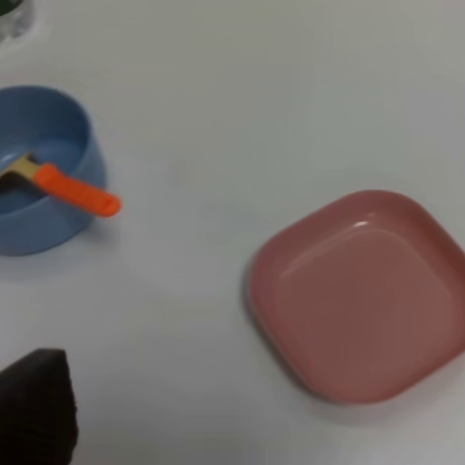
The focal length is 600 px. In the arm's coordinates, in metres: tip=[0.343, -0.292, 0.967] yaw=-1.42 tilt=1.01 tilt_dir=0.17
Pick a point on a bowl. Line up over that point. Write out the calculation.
Bowl: pixel (33, 227)
Where the gripper would land: below the image
Error right in the image ≈ -0.189 m
Error up in the image ≈ 0.194 m
Image right, in the arm's axes = (cos(yaw), sin(yaw)) = (cos(-1.42), sin(-1.42)) = (0.150, -0.989)
Image up, in the arm's axes = (-sin(yaw), cos(yaw)) = (0.989, 0.150)
Move = error right * image right + error up * image up = -0.189 * (0.150, -0.989) + 0.194 * (0.989, 0.150) = (0.164, 0.216) m
New position = tip + move = (0.343, -0.292) + (0.164, 0.216) = (0.507, -0.076) m
Length of the move = sqrt(0.164^2 + 0.216^2) = 0.271 m
Already lined up (within 0.02 m)? 0.271 >= 0.02, so no
